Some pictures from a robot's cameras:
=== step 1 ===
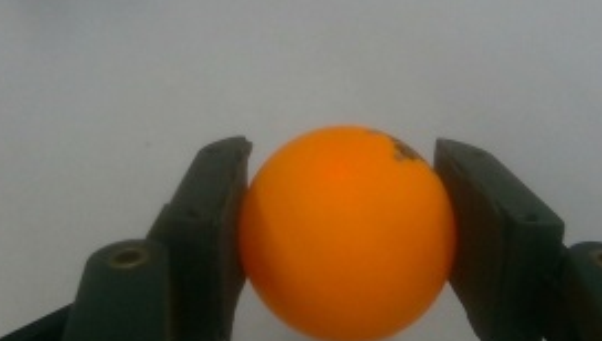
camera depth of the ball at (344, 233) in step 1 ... 7.4 cm.
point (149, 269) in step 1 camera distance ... 6.5 cm.
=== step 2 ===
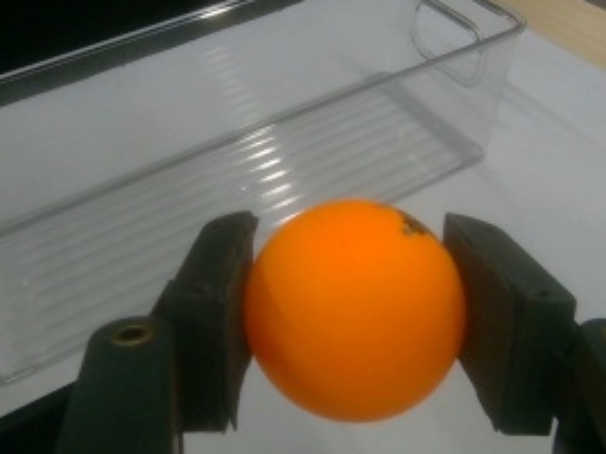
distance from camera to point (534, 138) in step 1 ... 17.7 cm.
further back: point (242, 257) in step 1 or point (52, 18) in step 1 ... Point (52, 18) in step 1.
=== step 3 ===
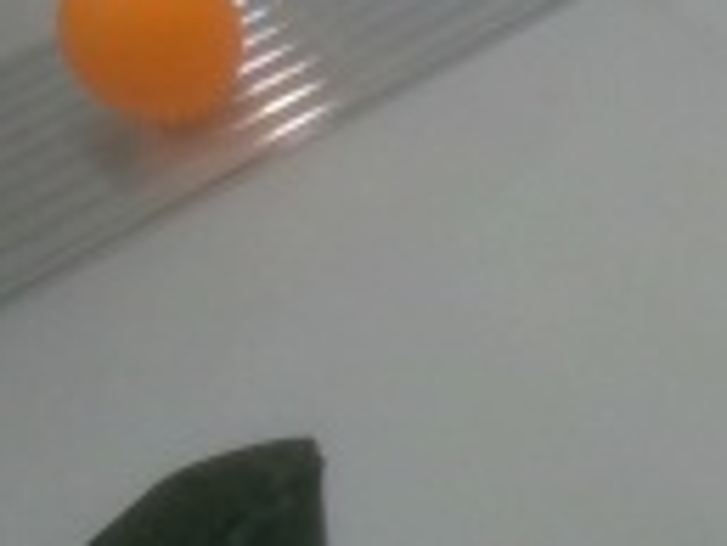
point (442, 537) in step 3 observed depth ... 21.8 cm.
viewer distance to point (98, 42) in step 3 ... 30.6 cm.
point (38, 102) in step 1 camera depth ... 19.0 cm.
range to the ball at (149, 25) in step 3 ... 30.4 cm.
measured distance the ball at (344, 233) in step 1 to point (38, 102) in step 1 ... 16.5 cm.
